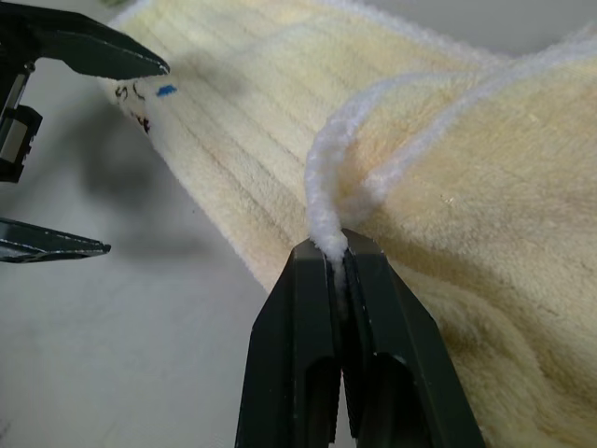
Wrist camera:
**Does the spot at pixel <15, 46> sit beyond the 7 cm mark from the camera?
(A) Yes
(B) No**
A

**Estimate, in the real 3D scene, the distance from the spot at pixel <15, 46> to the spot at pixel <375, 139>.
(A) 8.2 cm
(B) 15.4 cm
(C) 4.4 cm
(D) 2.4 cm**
B

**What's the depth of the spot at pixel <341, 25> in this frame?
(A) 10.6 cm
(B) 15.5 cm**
B

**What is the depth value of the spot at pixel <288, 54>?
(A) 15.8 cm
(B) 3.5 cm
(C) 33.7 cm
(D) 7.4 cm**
A

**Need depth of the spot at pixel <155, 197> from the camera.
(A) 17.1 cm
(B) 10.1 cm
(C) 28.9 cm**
A

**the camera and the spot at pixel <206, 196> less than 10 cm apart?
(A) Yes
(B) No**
B

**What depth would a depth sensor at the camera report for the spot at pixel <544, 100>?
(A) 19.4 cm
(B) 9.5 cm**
B

